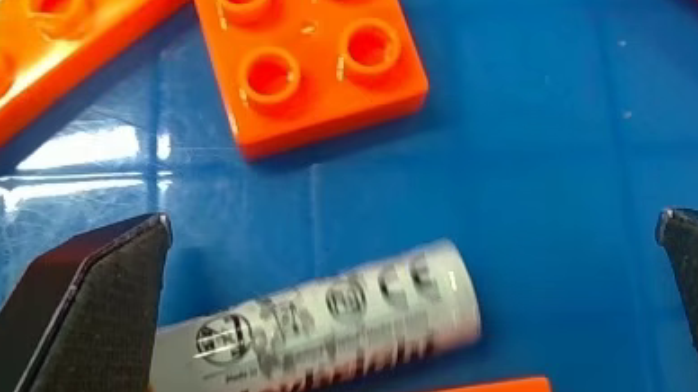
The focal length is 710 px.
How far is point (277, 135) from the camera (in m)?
0.109
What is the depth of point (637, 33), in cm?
12.3
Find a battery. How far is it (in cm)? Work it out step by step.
Pixel: (319, 329)
Endpoints: (294, 287), (323, 384)
Span in the image = √((323 - 294)² + (384 - 287)²) = 101 px
True span ≈ 1.4 cm
Distance from the camera = focal length · true span / span in the image = 710 · 1.4 / 101 = 9.8 cm
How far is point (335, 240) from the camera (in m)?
0.112
